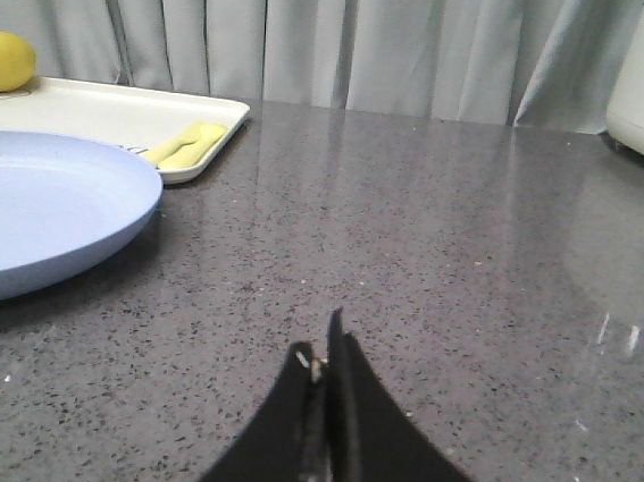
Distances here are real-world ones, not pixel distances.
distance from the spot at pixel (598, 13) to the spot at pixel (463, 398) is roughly 25 inches
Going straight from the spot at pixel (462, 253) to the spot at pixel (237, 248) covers 6 inches.
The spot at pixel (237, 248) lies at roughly 14 inches from the camera.
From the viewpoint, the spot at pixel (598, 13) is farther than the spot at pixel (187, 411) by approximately 18 inches.
